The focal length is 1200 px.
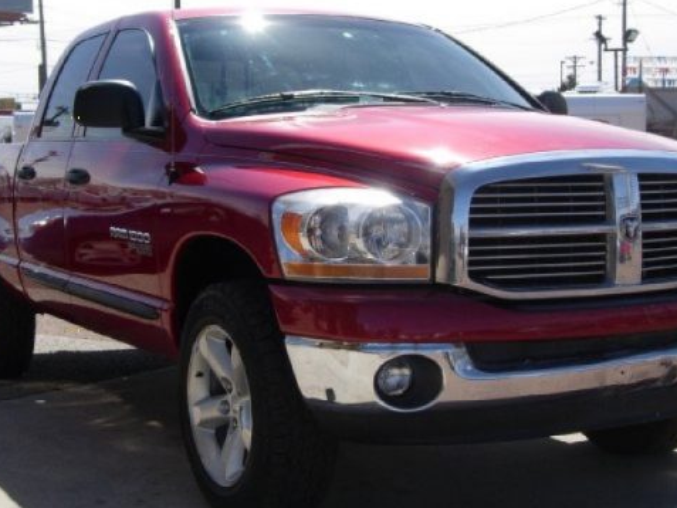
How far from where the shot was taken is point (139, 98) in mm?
5021

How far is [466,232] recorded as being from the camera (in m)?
3.76

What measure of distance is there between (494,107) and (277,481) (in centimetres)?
201

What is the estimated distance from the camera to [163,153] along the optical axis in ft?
15.8

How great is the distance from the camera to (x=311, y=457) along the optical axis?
4037 mm

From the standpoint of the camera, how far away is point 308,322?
3797 millimetres

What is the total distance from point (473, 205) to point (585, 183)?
0.46 m

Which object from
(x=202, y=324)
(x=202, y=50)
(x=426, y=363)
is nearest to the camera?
(x=426, y=363)

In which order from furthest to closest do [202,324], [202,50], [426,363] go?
[202,50], [202,324], [426,363]

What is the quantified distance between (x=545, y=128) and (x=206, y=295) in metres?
1.38

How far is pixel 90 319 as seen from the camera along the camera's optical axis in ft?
18.7

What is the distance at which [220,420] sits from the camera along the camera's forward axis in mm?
4380

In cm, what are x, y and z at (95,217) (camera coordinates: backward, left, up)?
(-537, 108, 16)

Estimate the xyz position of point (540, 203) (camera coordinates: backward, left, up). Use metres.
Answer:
(-3.92, -0.66, 0.16)

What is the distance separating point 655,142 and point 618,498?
4.55 feet

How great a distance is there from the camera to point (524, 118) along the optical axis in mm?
4668

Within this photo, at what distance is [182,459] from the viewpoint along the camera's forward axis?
17.4ft

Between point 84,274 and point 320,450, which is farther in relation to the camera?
point 84,274

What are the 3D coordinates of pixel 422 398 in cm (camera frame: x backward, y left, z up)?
(-370, -26, -44)

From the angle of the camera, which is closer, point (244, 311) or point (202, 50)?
point (244, 311)

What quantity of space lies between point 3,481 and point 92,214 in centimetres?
123

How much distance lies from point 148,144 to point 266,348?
4.45ft

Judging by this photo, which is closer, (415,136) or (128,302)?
(415,136)
